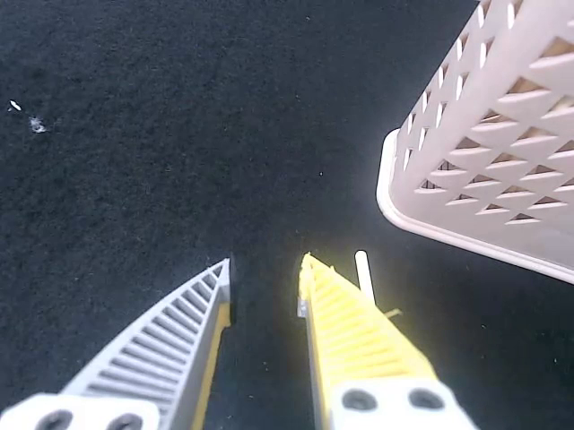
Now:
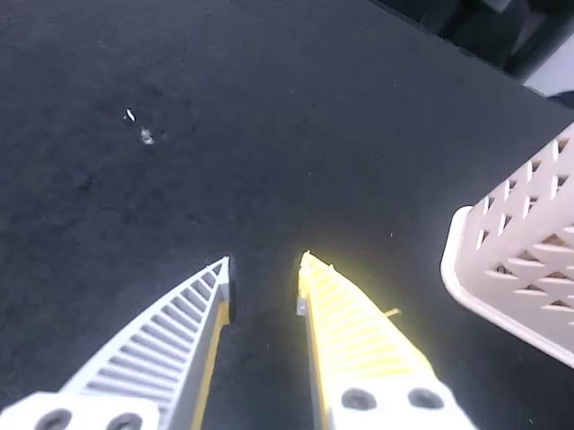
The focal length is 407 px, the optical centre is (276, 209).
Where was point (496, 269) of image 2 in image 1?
[424, 185]
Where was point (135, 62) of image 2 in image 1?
[14, 48]
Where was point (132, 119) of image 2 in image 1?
[18, 110]
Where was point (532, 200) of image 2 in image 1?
[443, 106]
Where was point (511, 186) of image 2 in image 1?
[427, 97]
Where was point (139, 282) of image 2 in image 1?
[55, 280]
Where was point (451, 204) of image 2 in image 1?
[377, 130]
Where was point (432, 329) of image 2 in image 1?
[373, 258]
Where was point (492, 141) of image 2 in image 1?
[415, 57]
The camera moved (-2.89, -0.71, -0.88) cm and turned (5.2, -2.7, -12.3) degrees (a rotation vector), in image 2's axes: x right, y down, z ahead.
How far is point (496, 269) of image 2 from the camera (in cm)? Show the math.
Match in image 1: (424, 185)
Lens distortion: small
Without the rotation = (424, 185) rotated by (-5.2, 2.7, 12.3) degrees = (444, 256)
Shift in x = 444 - 496 = -52 px
Pixels from centre = 444 - 276 = 168 px
Depth = (focal length · move right - pixels from centre · move ahead) / shift = (407 · (-2.89) - 168 · (-0.88)) / (-52) = (-1176.23 - (-147.84)) / (-52) = -1028.39 / (-52) = 19.8 cm
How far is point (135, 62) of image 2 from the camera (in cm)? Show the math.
Match in image 1: (14, 48)
Lens distortion: small
Without the rotation = (14, 48) rotated by (-5.2, 2.7, 12.3) degrees = (82, 46)
Shift in x = 82 - 135 = -53 px
Pixels from centre = 82 - 276 = -194 px
Depth = (focal length · move right - pixels from centre · move ahead) / shift = (407 · (-2.89) - (-194) · (-0.88)) / (-53) = (-1176.23 - 170.72) / (-53) = -1346.95 / (-53) = 25.4 cm
